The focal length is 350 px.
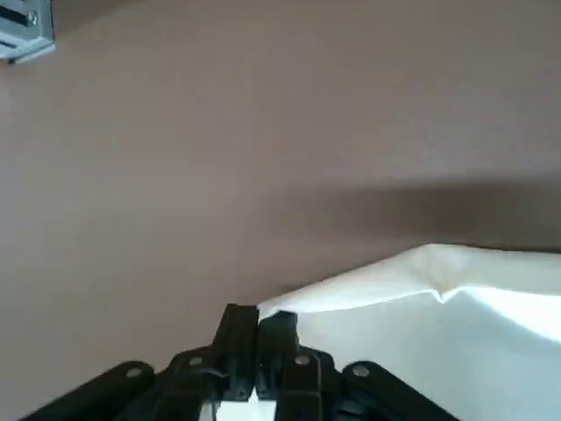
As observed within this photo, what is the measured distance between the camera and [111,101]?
0.952 feet

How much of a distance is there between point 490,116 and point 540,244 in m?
0.07

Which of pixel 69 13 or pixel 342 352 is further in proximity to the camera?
pixel 69 13

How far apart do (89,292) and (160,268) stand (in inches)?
3.77

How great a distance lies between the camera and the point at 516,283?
15.6 cm

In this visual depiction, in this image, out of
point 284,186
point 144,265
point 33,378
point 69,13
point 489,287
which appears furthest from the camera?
point 33,378

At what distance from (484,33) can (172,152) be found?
0.682 feet

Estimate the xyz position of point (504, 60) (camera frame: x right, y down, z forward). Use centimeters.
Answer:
(10.6, -7.1, 16.2)

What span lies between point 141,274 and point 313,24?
22.4 centimetres

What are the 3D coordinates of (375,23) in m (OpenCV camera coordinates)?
(0.052, -0.103, 0.189)

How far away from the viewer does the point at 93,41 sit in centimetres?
30.0

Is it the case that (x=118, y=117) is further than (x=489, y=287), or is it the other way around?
(x=118, y=117)

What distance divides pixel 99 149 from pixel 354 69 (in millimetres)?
226

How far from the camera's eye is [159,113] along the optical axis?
26.6 centimetres

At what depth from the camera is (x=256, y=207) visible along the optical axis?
22.9 cm

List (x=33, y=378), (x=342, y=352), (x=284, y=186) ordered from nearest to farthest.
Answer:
(x=342, y=352) → (x=284, y=186) → (x=33, y=378)

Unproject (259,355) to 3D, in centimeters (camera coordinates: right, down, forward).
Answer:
(-0.7, 4.7, 11.1)

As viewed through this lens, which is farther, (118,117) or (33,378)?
(33,378)

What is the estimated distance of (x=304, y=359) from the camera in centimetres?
10.1

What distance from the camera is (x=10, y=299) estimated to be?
37.9cm

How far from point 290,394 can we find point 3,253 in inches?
16.94

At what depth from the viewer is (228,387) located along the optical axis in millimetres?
111

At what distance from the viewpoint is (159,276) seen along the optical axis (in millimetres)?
272
